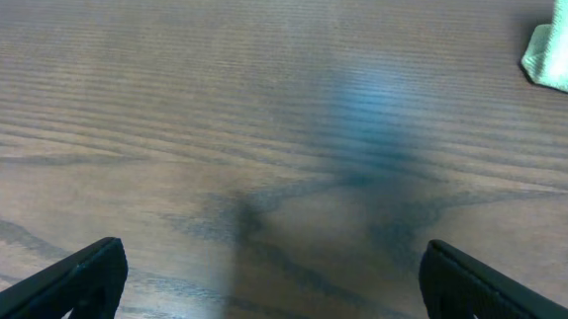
[request] What movement along the gripper's own three axes takes its tips to the lime-green cloth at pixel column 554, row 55?
1. 18.4cm right; 3.2cm down; 13.8cm forward 2. 18.4cm left; 3.2cm up; 13.8cm forward 3. 18.4cm right; 3.2cm up; 13.8cm forward 4. 18.4cm left; 3.2cm down; 13.8cm forward
[reply] 3
